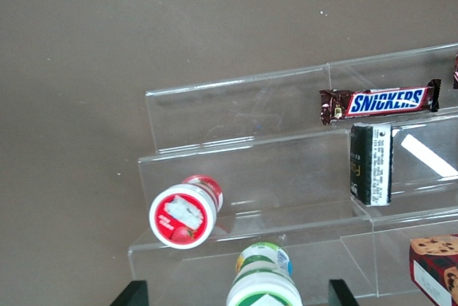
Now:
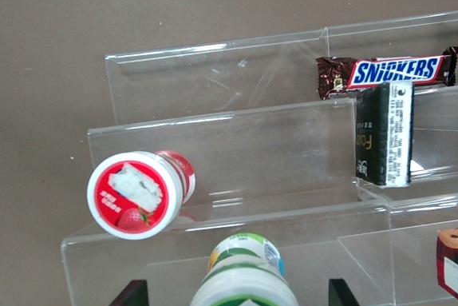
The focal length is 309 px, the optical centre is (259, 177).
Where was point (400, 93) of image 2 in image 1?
[381, 134]
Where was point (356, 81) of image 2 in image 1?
[353, 110]
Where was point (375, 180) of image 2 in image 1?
[363, 200]
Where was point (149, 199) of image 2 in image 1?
[193, 220]
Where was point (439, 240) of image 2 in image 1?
[411, 247]
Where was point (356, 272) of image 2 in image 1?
[347, 270]
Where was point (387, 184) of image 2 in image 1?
[371, 204]
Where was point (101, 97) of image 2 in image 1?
[141, 123]
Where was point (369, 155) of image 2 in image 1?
[358, 180]
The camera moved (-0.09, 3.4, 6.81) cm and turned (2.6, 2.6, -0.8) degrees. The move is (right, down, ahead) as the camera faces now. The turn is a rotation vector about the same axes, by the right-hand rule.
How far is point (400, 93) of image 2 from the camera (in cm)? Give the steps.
Same point in image 1: (381, 134)
Lens distortion: small
Corrected for the turn = (381, 134) rotated by (-2.6, -2.6, 0.8) degrees = (365, 150)
Shift in y = 150 − 93 = 57 px
Pixels from centre = 150 − 177 = -27 px
Depth = (focal length × move down − pixels from centre × move ahead) / shift = (309 × 3.4 − (-27) × 6.81) / 57 = (1050.6 − (-183.87)) / 57 = 1234.47 / 57 = 21.7 cm
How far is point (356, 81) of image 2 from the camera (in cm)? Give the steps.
Same point in image 1: (353, 110)
Lens distortion: small
Corrected for the turn = (353, 110) rotated by (-2.6, -2.6, 0.8) degrees = (338, 126)
Shift in y = 126 − 81 = 45 px
Pixels from centre = 126 − 177 = -51 px
Depth = (focal length × move down − pixels from centre × move ahead) / shift = (309 × 3.4 − (-51) × 6.81) / 45 = (1050.6 − (-347.31)) / 45 = 1397.91 / 45 = 31.1 cm
